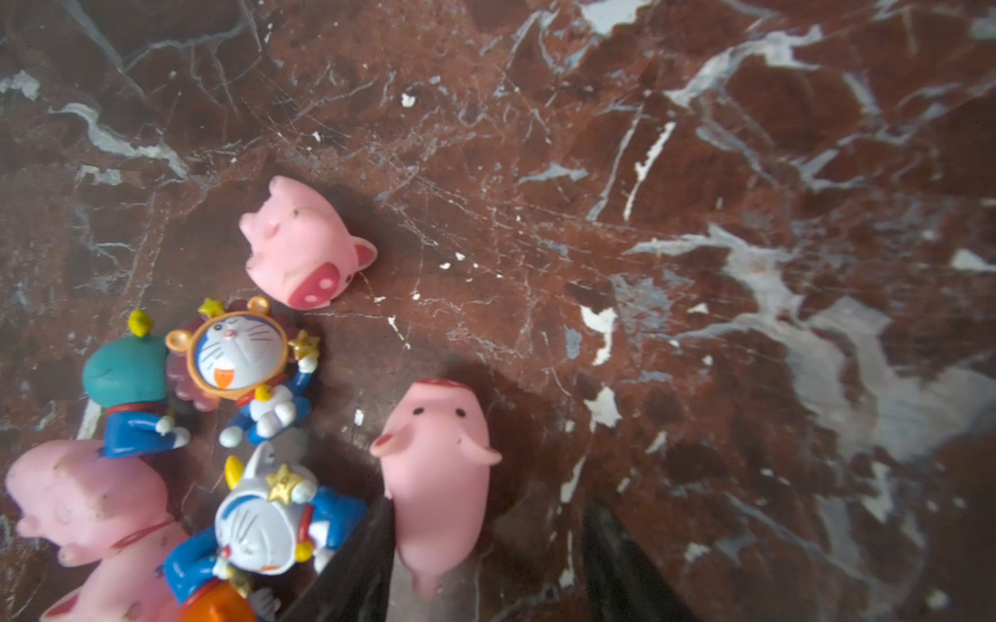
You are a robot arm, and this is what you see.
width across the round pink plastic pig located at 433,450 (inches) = 1.0
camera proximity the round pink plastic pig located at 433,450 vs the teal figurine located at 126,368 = round pink plastic pig
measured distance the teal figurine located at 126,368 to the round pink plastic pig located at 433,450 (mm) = 124
